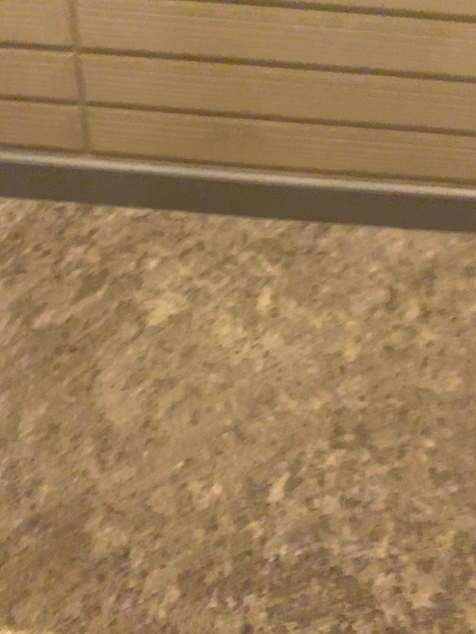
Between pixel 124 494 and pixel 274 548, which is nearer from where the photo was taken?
pixel 274 548

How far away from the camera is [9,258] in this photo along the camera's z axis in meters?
3.19

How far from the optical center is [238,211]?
12.1 feet

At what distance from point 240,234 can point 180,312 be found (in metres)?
0.89

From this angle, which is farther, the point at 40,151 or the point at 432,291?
the point at 40,151

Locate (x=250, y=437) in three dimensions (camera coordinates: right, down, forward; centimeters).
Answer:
(5, 49, 228)

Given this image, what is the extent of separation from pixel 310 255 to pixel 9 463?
210 centimetres

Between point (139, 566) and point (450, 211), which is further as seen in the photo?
point (450, 211)

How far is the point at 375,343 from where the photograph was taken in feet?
9.18

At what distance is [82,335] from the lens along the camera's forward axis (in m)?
2.70

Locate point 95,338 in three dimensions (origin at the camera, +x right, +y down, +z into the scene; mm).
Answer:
(-698, 106, 2694)

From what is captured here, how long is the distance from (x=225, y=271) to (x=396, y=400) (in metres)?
1.26

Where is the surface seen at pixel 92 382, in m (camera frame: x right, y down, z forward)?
(-0.65, 0.29, 2.46)

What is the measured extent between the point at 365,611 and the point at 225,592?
447 millimetres

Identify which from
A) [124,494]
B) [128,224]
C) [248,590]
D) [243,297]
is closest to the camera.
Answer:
[248,590]

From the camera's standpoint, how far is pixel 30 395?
2.37 metres

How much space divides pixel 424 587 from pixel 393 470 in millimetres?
457

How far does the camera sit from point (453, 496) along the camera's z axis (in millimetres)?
2113

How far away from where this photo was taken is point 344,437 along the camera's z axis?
90.9 inches

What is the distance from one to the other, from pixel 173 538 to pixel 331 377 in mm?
1063

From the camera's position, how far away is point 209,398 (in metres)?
2.43

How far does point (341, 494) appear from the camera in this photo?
208cm

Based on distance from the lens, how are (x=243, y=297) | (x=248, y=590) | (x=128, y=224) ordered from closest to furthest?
(x=248, y=590) < (x=243, y=297) < (x=128, y=224)
